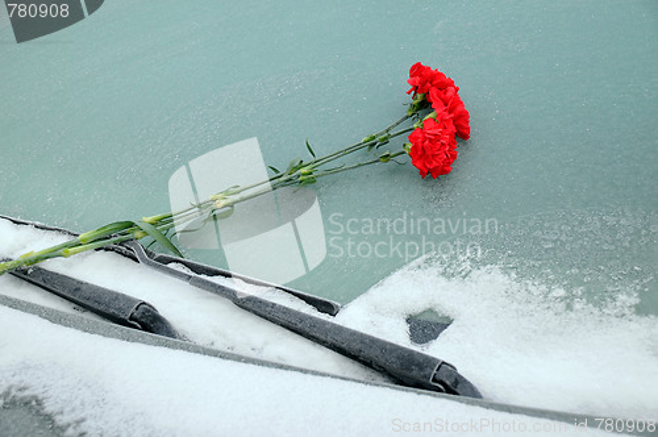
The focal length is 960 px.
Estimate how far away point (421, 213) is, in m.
1.159
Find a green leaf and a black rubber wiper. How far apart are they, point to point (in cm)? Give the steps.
Green leaf: pixel (158, 237), depth ≈ 113.0 cm
Black rubber wiper: pixel (323, 328), depth ≈ 95.1 cm
Gap across the image ≈ 21.3 cm
Depth gap = 113.0 - 95.1 = 17.9 cm
Straight-line distance = sqrt(gap across the image^2 + depth gap^2) = sqrt(21.3^2 + 17.9^2) = 27.8 cm
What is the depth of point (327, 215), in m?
1.187
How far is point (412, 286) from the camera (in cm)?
107.6
